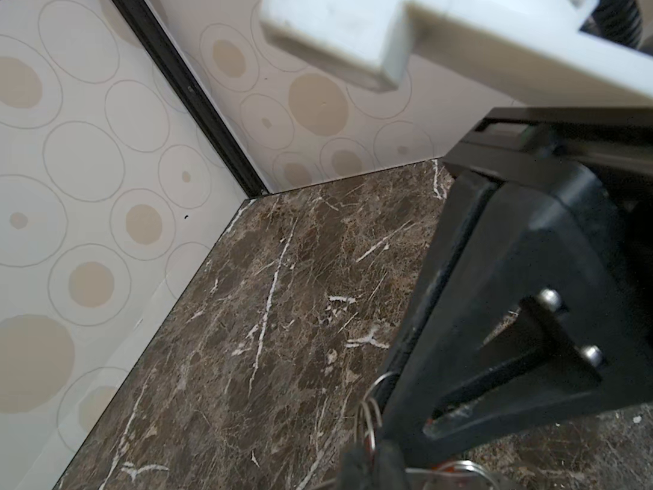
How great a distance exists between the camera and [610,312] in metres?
0.090

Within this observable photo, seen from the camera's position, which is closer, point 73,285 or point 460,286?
point 460,286

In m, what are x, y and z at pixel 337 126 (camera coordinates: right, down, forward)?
(0.022, -0.189, 0.684)

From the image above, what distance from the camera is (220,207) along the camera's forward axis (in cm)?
78.1

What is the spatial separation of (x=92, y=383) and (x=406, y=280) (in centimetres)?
44.3

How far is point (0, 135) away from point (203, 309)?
1.002 feet

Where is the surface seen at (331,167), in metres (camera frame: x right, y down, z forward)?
(0.013, -0.134, 0.749)

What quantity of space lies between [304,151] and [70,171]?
1.155 feet

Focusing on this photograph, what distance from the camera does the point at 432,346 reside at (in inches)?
4.09

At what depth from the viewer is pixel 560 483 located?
0.819 feet

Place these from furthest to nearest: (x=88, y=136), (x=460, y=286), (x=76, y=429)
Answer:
(x=88, y=136) > (x=76, y=429) > (x=460, y=286)

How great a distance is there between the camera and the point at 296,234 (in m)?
0.612

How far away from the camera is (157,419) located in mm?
486

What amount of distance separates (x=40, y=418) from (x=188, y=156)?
40.8 cm

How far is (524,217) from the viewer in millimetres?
85

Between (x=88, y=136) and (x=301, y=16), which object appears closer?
(x=301, y=16)

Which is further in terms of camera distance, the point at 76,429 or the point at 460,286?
the point at 76,429

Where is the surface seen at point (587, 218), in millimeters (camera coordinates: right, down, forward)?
(58, -5, 83)

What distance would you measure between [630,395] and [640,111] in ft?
0.228

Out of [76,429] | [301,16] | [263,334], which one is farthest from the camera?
[76,429]

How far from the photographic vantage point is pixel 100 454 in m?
0.495

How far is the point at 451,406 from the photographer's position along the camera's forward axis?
12.1cm

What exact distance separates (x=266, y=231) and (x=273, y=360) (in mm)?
251
